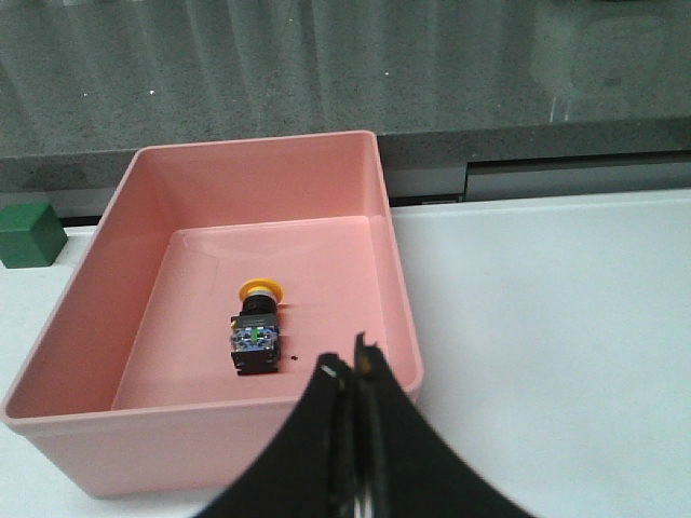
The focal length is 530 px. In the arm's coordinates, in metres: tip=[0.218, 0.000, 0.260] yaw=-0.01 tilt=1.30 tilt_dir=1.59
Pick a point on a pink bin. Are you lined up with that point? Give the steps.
Pink bin: pixel (127, 393)
Where the gripper would land if lowered vertically: below the picture
Gap right in the picture ≈ -0.196 m
Gap up in the picture ≈ 0.195 m
Picture right, in the arm's axes = (cos(yaw), sin(yaw)) = (cos(-0.01), sin(-0.01)) = (1.000, -0.010)
Picture up, in the arm's axes = (-sin(yaw), cos(yaw)) = (0.010, 1.000)
Move = gap right · picture right + gap up · picture up = -0.196 · (1.000, -0.010) + 0.195 · (0.010, 1.000) = (-0.194, 0.197) m
Target = tip + move = (0.218, 0.000) + (-0.194, 0.197) = (0.024, 0.197) m
Distance to move = √((-0.194)² + 0.197²) = 0.276 m
Lined up (within 0.02 m)? 0.276 ≥ 0.02, so no
